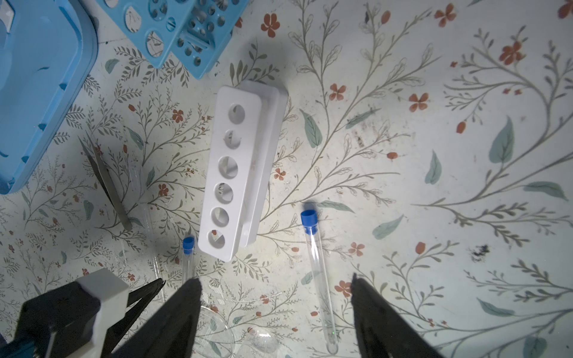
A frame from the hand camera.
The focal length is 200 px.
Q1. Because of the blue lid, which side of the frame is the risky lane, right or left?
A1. Left.

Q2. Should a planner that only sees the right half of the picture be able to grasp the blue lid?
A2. No.

